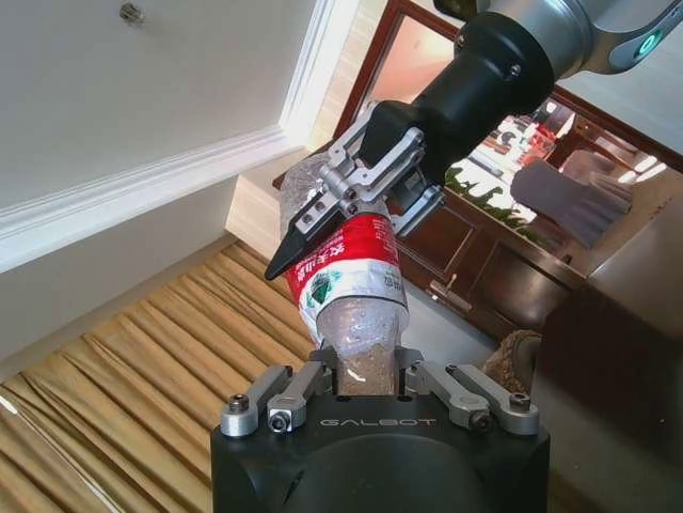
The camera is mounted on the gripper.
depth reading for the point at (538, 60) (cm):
23.2
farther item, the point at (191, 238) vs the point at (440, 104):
point at (191, 238)
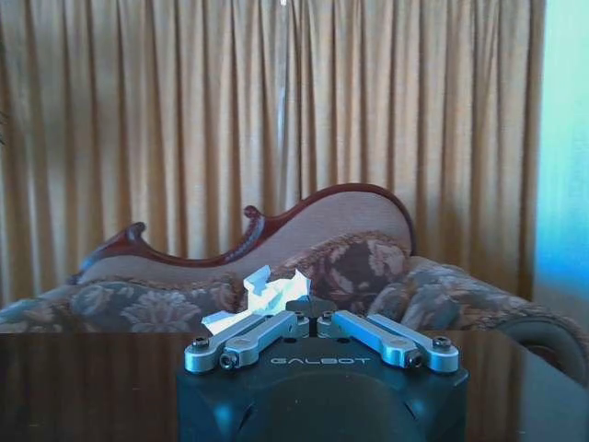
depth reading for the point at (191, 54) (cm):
221.6
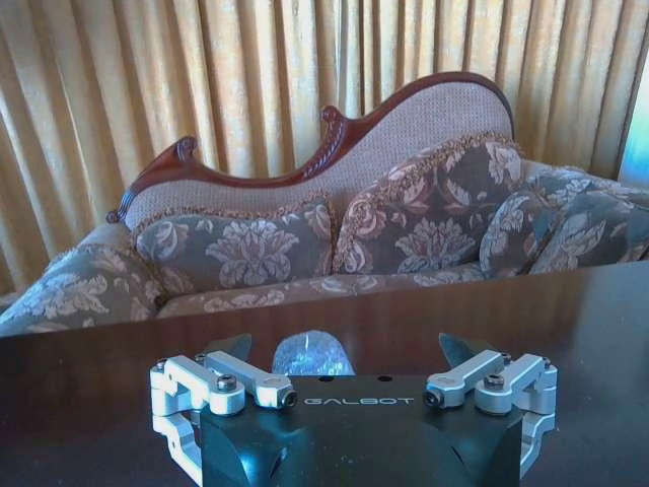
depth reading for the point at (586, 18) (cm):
217.2
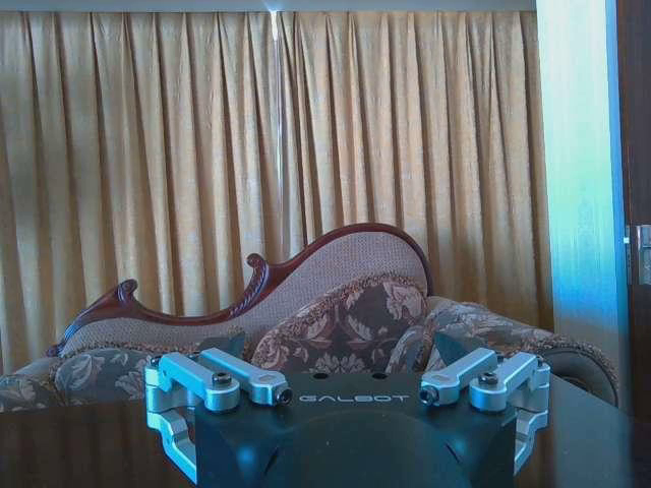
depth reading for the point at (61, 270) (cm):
223.0
